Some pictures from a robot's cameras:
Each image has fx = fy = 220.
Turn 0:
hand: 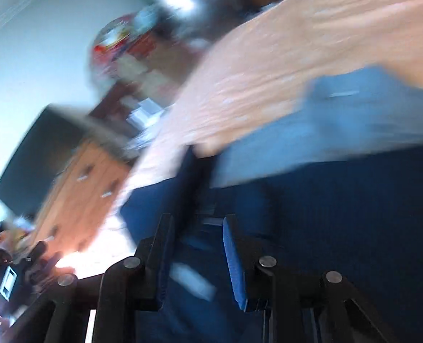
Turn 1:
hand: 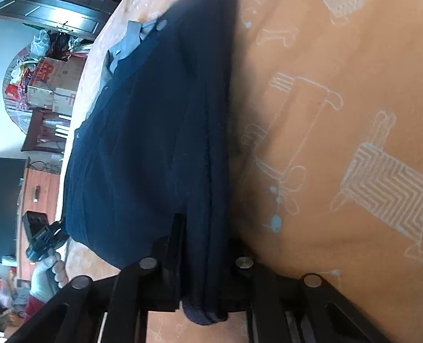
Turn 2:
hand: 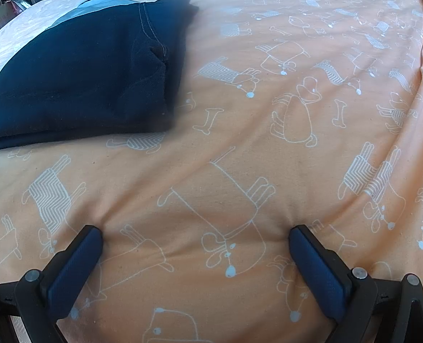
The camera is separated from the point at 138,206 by 0.10 m.
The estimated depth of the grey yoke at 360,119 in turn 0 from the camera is 0.19 m.
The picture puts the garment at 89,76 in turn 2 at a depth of 0.14 m.
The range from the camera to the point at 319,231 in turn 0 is 0.17 m.
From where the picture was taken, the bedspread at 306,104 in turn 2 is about 0.14 m away.
